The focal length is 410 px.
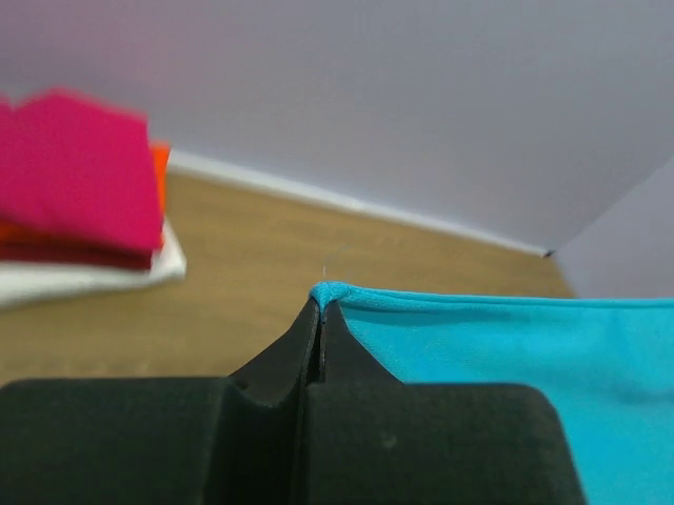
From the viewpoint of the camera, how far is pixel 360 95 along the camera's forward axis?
598 millimetres

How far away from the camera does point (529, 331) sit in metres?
0.228

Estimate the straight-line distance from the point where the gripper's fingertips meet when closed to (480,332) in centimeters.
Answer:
10.8

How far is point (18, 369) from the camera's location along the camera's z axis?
347mm

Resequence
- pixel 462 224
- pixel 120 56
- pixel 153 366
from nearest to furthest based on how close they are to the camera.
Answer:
1. pixel 153 366
2. pixel 120 56
3. pixel 462 224

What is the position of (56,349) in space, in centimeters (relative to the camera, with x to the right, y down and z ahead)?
(-25.7, 8.4, 36.9)

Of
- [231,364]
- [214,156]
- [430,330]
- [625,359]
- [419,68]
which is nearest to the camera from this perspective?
[430,330]

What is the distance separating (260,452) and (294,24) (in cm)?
55.8

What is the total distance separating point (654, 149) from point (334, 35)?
0.671 meters

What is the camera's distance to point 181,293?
1.521 feet

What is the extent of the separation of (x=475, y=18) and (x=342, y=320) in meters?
0.566

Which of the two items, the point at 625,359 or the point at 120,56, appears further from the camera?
the point at 120,56

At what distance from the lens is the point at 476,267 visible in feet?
2.560

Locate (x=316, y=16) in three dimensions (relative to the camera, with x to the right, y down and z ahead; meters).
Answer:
(-0.029, -0.299, 0.507)

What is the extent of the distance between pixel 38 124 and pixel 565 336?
19.62 inches

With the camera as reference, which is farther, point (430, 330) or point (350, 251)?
point (350, 251)

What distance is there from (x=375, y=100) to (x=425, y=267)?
0.285 meters

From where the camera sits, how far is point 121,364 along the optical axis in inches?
15.20

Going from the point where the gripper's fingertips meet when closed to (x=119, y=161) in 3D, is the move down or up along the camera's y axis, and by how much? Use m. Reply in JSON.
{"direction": "up", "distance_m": 0.119}

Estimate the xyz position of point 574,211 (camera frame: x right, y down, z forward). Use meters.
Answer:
(0.511, -0.099, 0.891)

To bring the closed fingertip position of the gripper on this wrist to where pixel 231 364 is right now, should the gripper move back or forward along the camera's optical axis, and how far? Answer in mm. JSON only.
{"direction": "forward", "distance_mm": 287}

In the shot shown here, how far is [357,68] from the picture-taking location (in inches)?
22.33

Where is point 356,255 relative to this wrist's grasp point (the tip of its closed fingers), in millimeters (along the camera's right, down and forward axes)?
(32, -23, 495)

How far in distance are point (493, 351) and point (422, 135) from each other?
51.7cm

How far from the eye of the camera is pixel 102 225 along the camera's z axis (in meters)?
0.376

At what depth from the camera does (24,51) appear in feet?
1.577

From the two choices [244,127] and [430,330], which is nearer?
[430,330]
